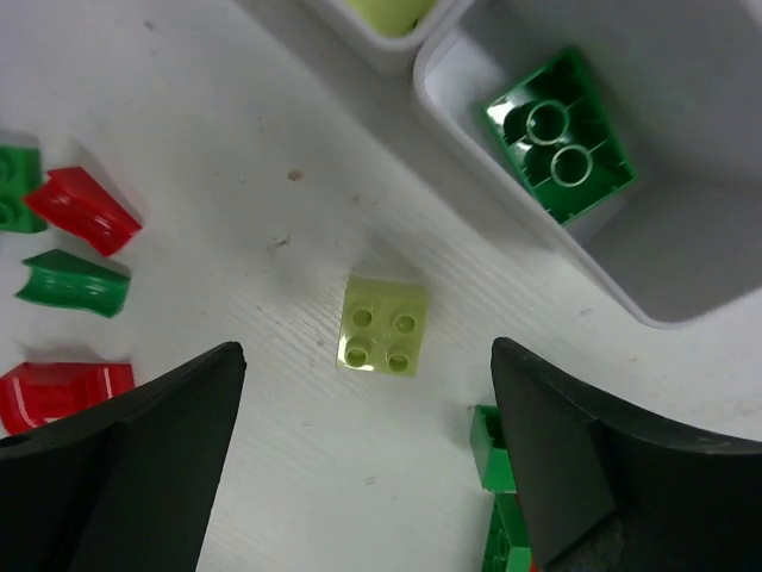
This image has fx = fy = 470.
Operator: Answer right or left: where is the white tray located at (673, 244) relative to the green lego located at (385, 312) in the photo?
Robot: right
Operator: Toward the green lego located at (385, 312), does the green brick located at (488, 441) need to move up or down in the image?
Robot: up
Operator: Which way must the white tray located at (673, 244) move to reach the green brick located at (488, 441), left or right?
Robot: left
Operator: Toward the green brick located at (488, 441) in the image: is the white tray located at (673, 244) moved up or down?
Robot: down
